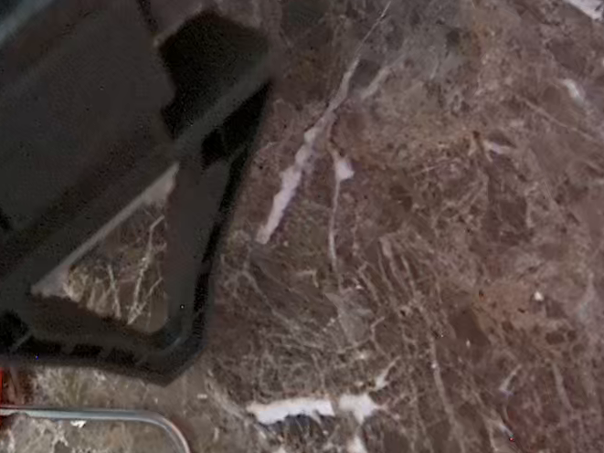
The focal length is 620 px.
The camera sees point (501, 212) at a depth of 0.252 metres.
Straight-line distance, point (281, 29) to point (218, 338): 0.123 metres.
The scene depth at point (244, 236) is 0.221 metres.
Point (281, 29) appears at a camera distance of 0.263 metres.
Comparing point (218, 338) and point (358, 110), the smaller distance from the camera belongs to point (218, 338).
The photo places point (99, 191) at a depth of 0.083 metres.
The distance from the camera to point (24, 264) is 0.078 metres.
